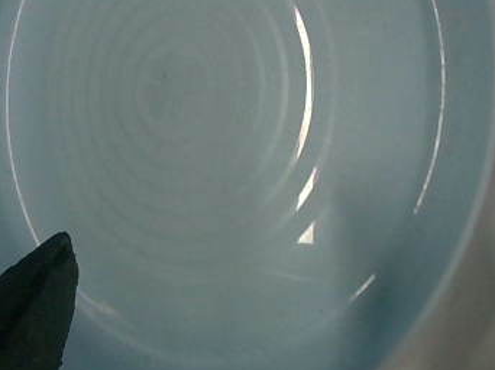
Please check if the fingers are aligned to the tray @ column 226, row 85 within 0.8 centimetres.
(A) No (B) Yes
A
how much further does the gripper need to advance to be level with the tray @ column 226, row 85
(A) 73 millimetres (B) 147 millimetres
A
